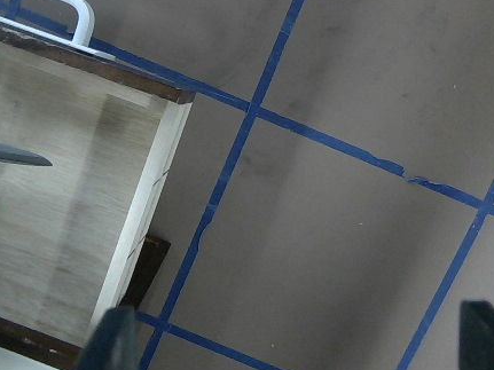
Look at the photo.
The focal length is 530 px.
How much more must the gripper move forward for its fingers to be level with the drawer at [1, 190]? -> 23.7cm
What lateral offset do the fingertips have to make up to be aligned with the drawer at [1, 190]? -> left by 20.2cm
